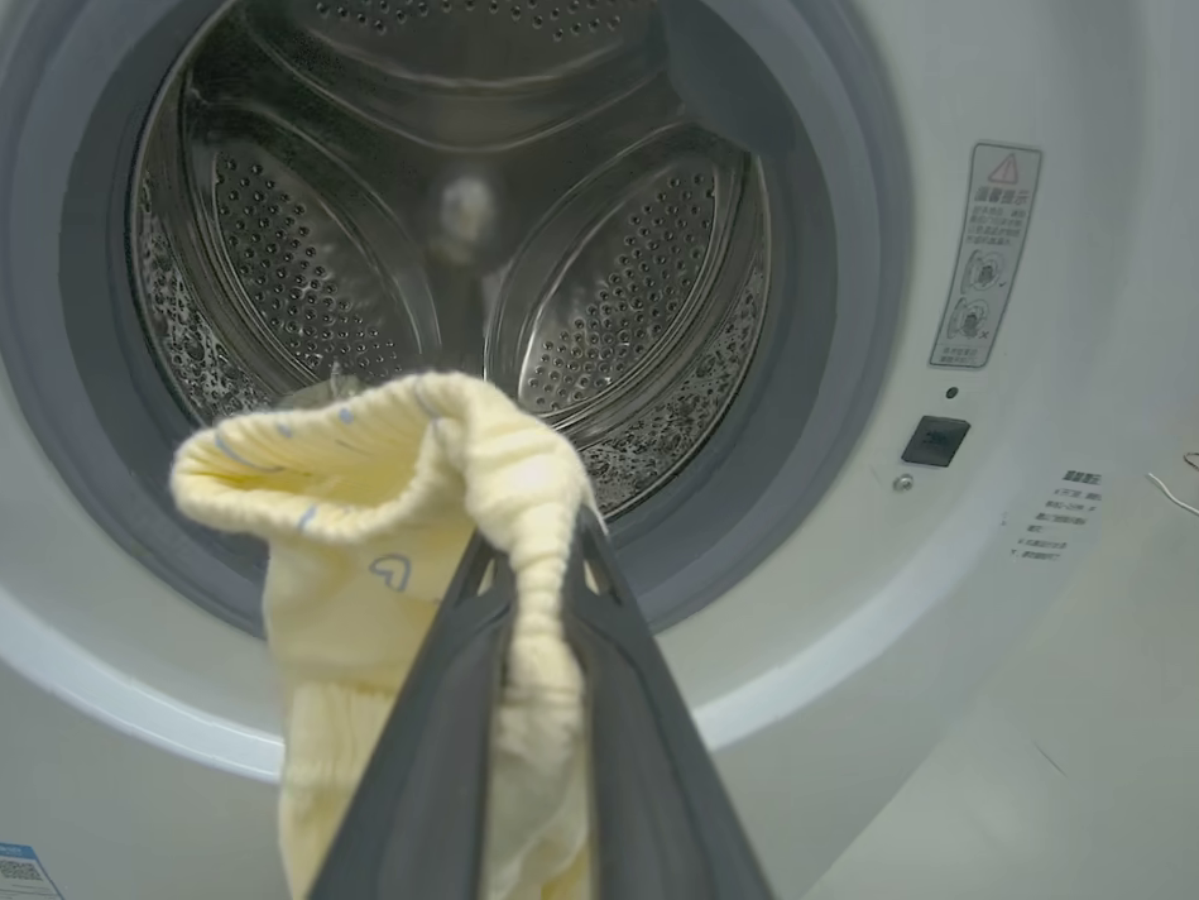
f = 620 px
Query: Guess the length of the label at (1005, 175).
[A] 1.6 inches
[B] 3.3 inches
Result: B
